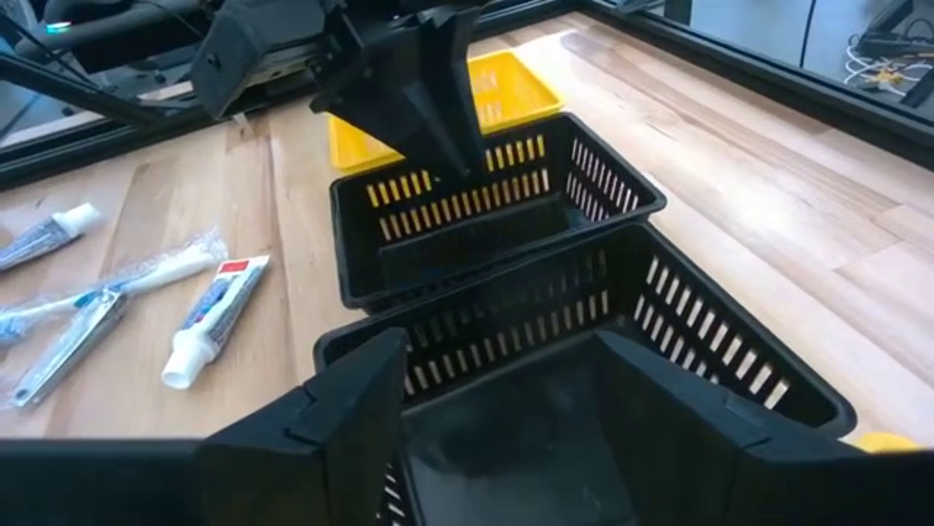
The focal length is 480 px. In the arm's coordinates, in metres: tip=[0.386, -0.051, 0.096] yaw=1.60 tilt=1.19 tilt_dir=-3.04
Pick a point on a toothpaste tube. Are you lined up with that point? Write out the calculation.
Toothpaste tube: pixel (199, 341)
Going straight down, the gripper lands at: (541, 517)
Offset right in the image: about -0.174 m
Offset up in the image: about 0.095 m
Image right, in the arm's axes = (cos(yaw), sin(yaw)) = (cos(1.60), sin(1.60)) = (-0.029, 1.000)
Image up, in the arm's axes = (-sin(yaw), cos(yaw)) = (-1.000, -0.029)
Move = offset right * image right + offset up * image up = -0.174 * (-0.029, 1.000) + 0.095 * (-1.000, -0.029) = (-0.090, -0.177) m
New position = tip + move = (0.386, -0.051) + (-0.090, -0.177) = (0.296, -0.228) m
Distance to move = sqrt((-0.090)^2 + (-0.177)^2) = 0.199 m
Lined up (within 0.02 m)? 0.199 >= 0.02, so no
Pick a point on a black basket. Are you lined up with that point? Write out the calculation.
Black basket: pixel (426, 227)
Going straight down, the gripper lands at: (541, 517)
Offset right in the image: about -0.053 m
Offset up in the image: about 0.179 m
Image right, in the arm's axes = (cos(yaw), sin(yaw)) = (cos(1.60), sin(1.60)) = (-0.029, 1.000)
Image up, in the arm's axes = (-sin(yaw), cos(yaw)) = (-1.000, -0.029)
Move = offset right * image right + offset up * image up = -0.053 * (-0.029, 1.000) + 0.179 * (-1.000, -0.029) = (-0.177, -0.058) m
New position = tip + move = (0.386, -0.051) + (-0.177, -0.058) = (0.209, -0.109) m
Distance to move = sqrt((-0.177)^2 + (-0.058)^2) = 0.186 m
Lined up (within 0.02 m)? 0.186 >= 0.02, so no
